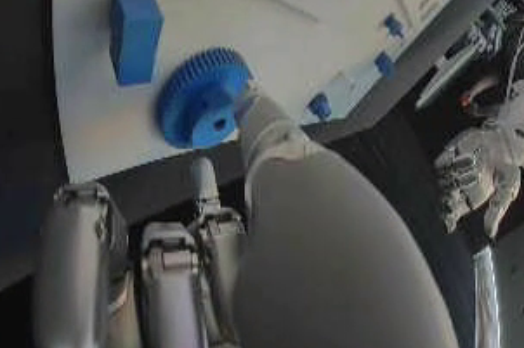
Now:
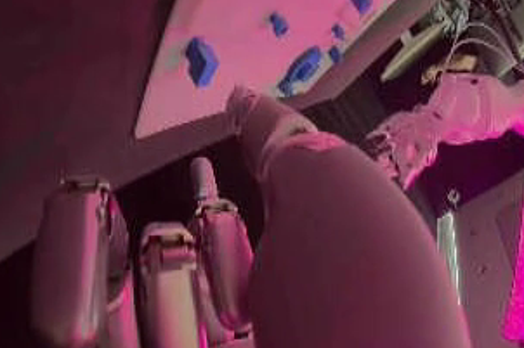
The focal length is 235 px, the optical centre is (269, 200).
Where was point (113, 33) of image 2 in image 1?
out of view
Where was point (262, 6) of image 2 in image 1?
out of view
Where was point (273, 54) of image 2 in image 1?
[300, 49]
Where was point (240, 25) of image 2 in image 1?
out of view
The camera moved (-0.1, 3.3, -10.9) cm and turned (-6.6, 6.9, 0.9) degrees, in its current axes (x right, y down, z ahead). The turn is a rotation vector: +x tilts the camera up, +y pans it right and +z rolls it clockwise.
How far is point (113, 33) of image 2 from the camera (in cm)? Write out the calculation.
Same point in image 1: out of view, so can't triangulate
Depth by eye: about 11.1 cm
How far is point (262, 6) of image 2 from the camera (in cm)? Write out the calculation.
Same point in image 1: out of view, so can't triangulate
Depth by eye: about 15.4 cm
